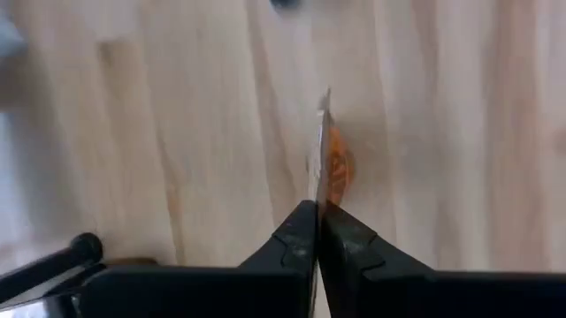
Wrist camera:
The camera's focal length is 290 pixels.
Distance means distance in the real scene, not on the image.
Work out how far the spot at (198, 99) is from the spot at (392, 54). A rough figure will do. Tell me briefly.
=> Straight line: 0.14 meters.
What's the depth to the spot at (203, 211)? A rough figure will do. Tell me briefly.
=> About 0.22 meters.
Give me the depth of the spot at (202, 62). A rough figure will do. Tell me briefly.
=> 0.21 meters or so.
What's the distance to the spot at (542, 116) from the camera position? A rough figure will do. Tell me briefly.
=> Depth: 0.17 meters.
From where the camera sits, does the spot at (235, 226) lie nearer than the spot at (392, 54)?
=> Nope
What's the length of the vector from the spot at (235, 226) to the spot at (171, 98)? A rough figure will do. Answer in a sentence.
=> I get 0.11 meters.
